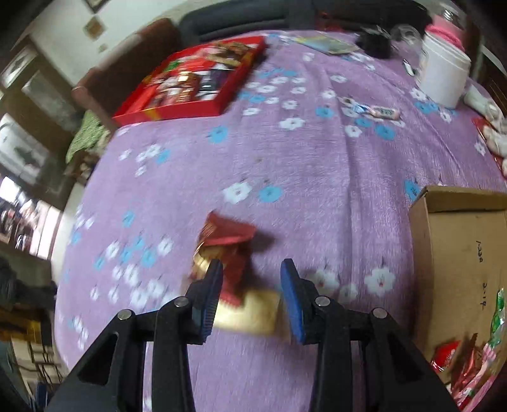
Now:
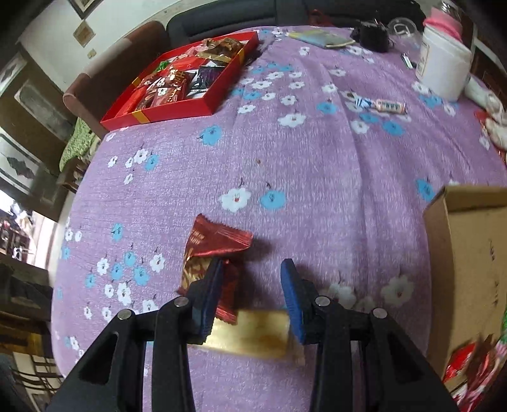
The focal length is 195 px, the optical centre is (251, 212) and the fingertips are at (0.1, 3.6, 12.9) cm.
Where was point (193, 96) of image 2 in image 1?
[202, 97]
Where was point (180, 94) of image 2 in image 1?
[190, 95]
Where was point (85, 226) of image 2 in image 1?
[96, 214]
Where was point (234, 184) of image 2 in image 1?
[237, 179]
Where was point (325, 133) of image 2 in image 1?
[321, 135]
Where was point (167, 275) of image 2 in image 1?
[174, 258]
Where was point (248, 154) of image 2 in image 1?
[251, 153]
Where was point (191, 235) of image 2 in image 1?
[203, 228]
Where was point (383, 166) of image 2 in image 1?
[372, 167]
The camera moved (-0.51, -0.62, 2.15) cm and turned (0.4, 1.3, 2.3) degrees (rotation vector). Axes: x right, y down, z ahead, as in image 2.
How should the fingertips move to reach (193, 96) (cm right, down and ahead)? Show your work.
In image 1: (202, 97)
Lens distortion: too large to triangulate
Estimated depth ≈ 23.9 cm
Right of the camera ≈ -8.6 cm
Down from the camera ≈ -17.1 cm
Offset = (right, down, depth) - fingertips = (-8.6, -17.1, 23.9) - (0.1, 3.6, 12.9) = (-8.7, -20.7, 11.0) cm
Between the fingers? no
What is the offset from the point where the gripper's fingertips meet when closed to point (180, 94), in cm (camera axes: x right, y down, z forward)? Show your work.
In image 1: (190, 95)
Lens distortion: too large to triangulate
Estimated depth ≈ 23.2 cm
Right of the camera ≈ -10.4 cm
Down from the camera ≈ -17.3 cm
Offset = (right, down, depth) - fingertips = (-10.4, -17.3, 23.2) - (0.1, 3.6, 12.9) = (-10.5, -20.9, 10.3) cm
Between the fingers? no
